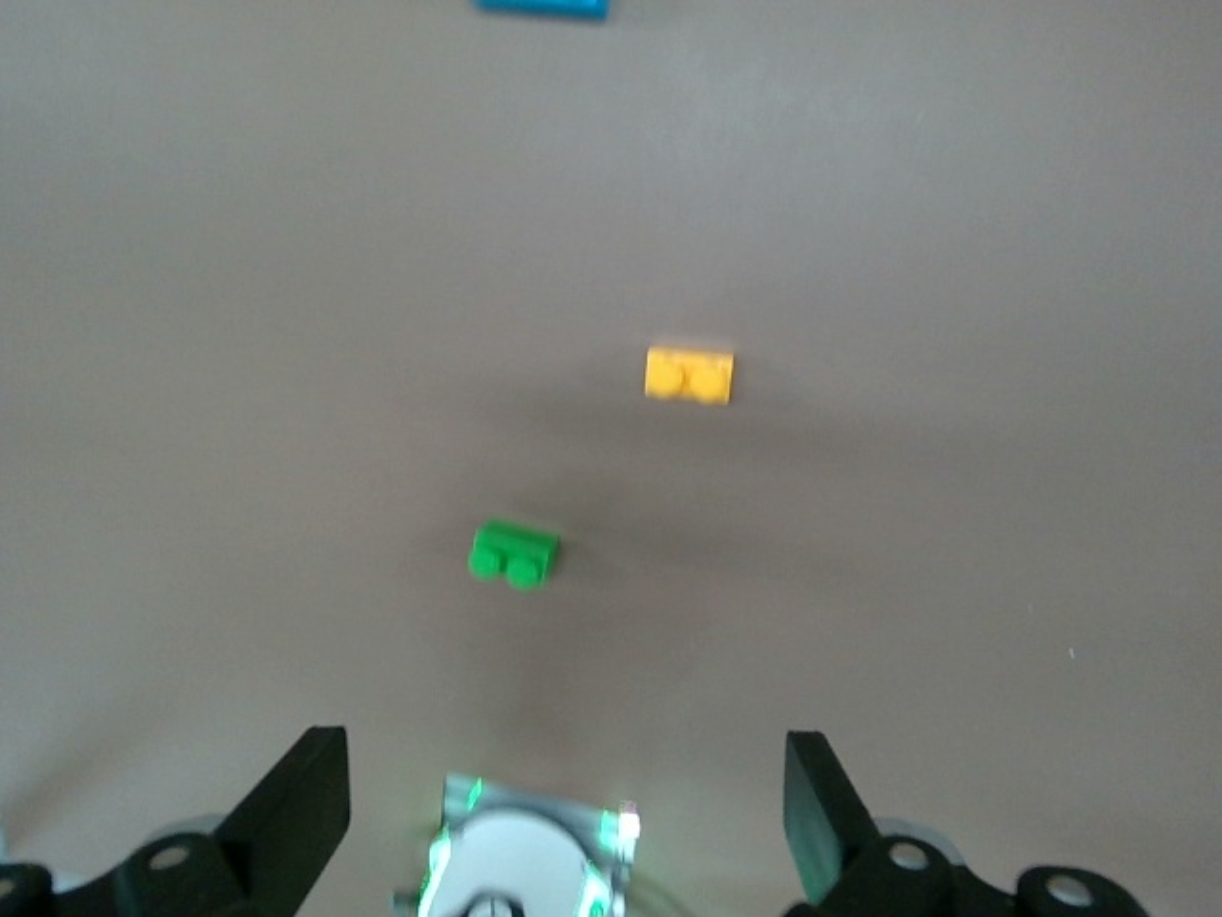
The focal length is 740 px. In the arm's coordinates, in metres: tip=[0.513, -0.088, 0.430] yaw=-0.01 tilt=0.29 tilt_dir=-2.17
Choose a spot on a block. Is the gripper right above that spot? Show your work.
Block: pixel (676, 373)
Going straight down, the gripper lands at: (690, 380)
Gap right in the image: about -0.010 m
Gap up in the image: about 0.005 m
Image right, in the arm's axes = (cos(yaw), sin(yaw)) = (cos(-0.01), sin(-0.01)) = (1.000, -0.010)
Image up, in the arm's axes = (-sin(yaw), cos(yaw)) = (0.010, 1.000)
Move = gap right * image right + gap up * image up = -0.010 * (1.000, -0.010) + 0.005 * (0.010, 1.000) = (-0.010, 0.005) m
Target = tip + move = (0.513, -0.088) + (-0.010, 0.005) = (0.503, -0.083) m
Distance to move = sqrt((-0.010)^2 + 0.005^2) = 0.011 m
Lined up (within 0.02 m)? 0.011 < 0.02, so yes
